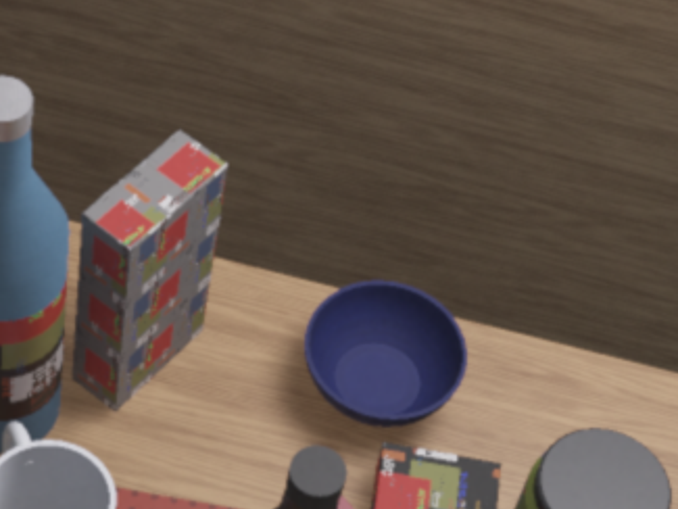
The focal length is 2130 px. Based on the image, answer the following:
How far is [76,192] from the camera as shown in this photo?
5.950ft

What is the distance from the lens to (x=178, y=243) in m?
1.279

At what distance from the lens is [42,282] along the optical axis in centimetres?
120.3

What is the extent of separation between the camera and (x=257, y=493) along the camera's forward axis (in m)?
1.346

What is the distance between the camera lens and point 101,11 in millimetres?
1629

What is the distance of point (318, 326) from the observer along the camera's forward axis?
139.1 cm

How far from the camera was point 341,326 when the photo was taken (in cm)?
141.0
